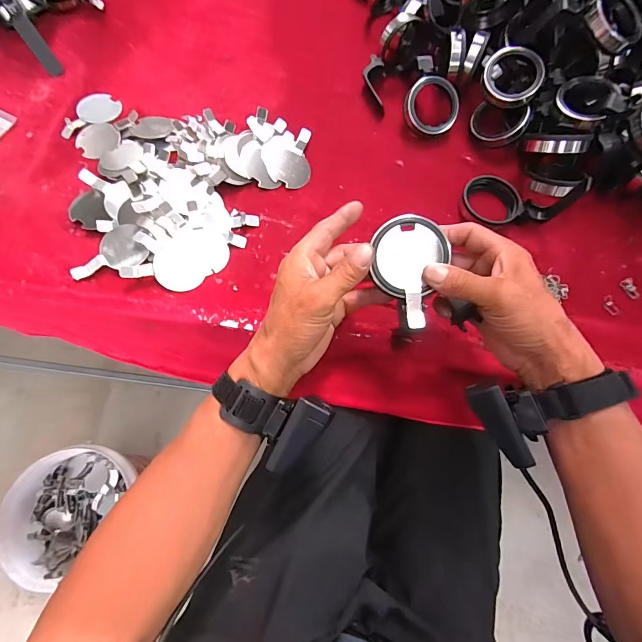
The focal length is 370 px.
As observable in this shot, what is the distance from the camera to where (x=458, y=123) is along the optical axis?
49.9cm

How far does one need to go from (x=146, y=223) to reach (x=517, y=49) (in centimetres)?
49.4

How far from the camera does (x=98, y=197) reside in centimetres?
42.7

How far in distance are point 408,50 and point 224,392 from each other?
562mm

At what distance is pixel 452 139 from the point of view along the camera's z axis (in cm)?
49.6

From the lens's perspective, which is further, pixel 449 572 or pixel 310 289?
pixel 449 572

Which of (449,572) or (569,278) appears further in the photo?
(569,278)

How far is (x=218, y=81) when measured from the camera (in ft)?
1.703

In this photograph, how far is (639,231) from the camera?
1.501 ft

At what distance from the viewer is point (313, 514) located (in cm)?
36.3

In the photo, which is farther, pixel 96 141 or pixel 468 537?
pixel 96 141

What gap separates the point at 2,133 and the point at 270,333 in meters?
0.477

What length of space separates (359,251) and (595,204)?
0.373m

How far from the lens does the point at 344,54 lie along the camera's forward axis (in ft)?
1.816

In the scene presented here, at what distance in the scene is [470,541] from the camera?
375mm

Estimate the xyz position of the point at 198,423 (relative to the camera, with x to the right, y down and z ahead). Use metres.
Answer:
(-0.098, 0.083, 0.294)

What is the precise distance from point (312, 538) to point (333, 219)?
30.6 centimetres

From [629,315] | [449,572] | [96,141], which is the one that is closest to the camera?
[449,572]

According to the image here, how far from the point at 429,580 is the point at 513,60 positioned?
2.091ft

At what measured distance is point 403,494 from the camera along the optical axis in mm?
421

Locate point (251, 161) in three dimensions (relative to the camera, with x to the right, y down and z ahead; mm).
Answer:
(-86, -197, 453)

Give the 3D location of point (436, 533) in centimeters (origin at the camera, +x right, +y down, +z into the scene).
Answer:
(12.2, 22.6, 38.9)

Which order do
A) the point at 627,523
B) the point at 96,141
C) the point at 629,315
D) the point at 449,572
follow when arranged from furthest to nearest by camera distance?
the point at 96,141
the point at 629,315
the point at 449,572
the point at 627,523
